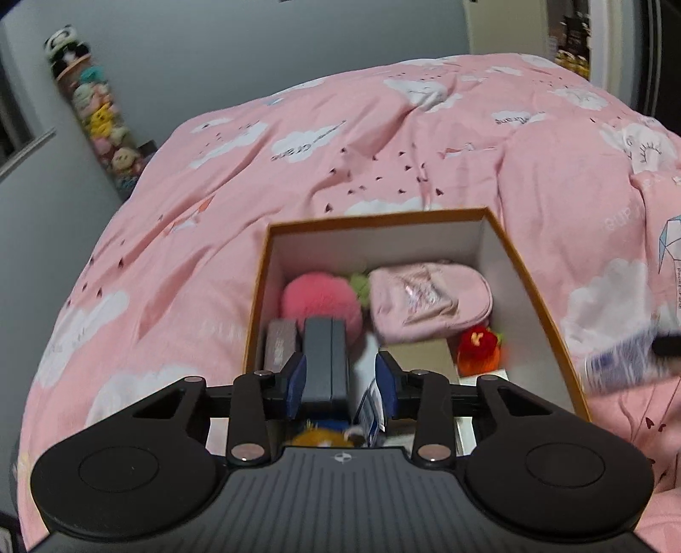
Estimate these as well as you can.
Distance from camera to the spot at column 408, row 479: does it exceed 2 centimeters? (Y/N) Y
